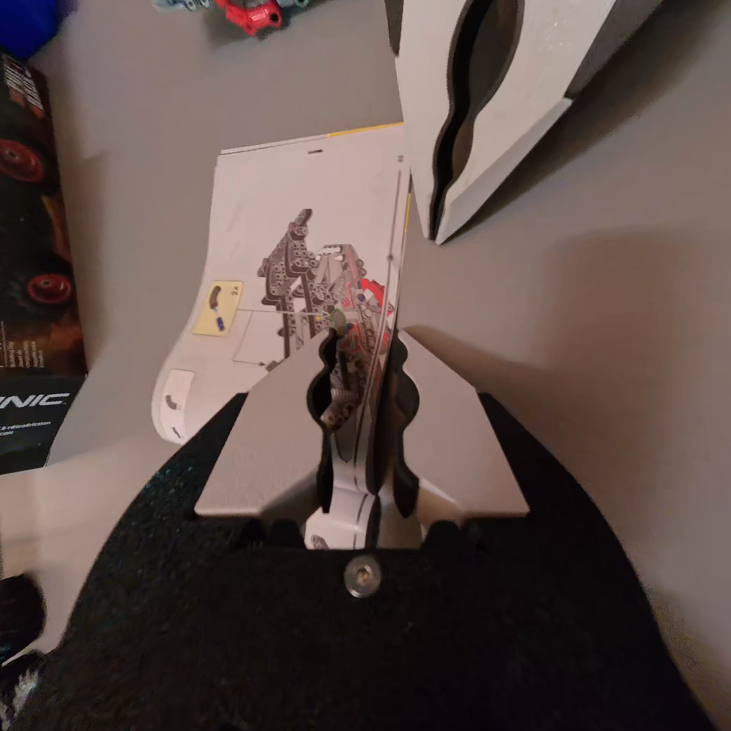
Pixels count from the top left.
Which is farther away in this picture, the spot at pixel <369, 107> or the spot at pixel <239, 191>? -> spot at pixel <239, 191>
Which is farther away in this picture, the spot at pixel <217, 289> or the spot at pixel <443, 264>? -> spot at pixel <217, 289>
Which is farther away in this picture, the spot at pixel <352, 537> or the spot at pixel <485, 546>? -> spot at pixel <352, 537>
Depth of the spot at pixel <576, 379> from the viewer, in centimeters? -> 12.9
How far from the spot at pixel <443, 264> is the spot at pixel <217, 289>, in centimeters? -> 13.6
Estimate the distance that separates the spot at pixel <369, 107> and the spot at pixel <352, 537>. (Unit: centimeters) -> 22.6
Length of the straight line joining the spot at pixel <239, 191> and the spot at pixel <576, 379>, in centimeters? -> 21.0
